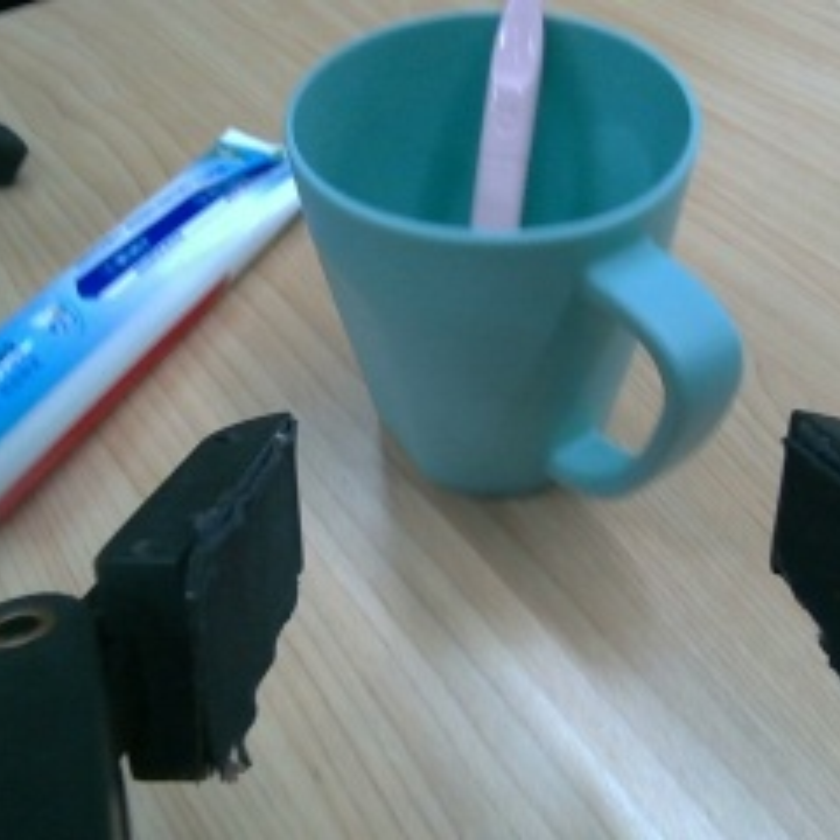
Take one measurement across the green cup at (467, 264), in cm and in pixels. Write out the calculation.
True size: about 7.5 cm
Opposite edges: (332, 290), (673, 227)
Apparent size = sqrt((673 - 332)^2 + (290 - 227)^2) = 347 px
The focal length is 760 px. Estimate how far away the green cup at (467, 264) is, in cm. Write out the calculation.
Distance = focal length * true size / apparent size = 760 * 7.5 / 347 = 16.4 cm
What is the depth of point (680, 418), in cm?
14.1
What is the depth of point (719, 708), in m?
0.182
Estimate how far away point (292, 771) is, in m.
0.176
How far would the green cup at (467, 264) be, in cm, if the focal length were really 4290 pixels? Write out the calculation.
Distance = focal length * true size / apparent size = 4290 * 7.5 / 347 = 92.7 cm
